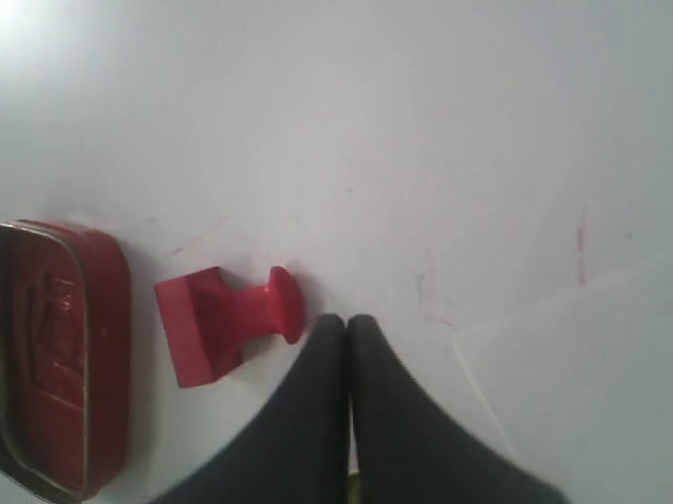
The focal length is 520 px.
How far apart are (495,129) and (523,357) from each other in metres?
0.07

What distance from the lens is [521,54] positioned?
0.484ft

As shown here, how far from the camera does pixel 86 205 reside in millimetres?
240

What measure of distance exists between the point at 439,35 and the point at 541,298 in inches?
3.31

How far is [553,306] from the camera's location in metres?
0.15

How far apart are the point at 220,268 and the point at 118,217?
0.197 ft

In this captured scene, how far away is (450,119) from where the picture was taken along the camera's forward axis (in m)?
0.16

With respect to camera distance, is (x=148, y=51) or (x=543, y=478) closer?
(x=543, y=478)

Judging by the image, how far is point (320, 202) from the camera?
182mm

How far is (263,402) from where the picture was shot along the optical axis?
0.666 feet

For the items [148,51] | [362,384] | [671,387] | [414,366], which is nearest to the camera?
[362,384]

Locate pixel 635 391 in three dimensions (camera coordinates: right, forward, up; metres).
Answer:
(0.082, 0.142, -0.045)

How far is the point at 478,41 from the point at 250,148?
88mm

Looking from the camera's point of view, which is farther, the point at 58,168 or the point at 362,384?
the point at 58,168

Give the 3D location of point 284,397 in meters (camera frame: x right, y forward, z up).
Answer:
(-0.008, 0.082, -0.027)

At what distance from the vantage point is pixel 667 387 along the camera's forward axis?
13.9 centimetres

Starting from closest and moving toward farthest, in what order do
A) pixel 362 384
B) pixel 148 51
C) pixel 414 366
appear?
pixel 362 384 → pixel 414 366 → pixel 148 51

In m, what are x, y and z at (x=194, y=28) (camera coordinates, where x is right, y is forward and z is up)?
(-0.055, 0.202, 0.077)

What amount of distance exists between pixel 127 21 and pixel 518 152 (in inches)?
6.62

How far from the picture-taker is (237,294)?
18.8 centimetres

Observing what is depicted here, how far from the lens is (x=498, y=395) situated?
15.9 centimetres

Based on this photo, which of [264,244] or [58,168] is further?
[58,168]

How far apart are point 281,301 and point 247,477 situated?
118 millimetres
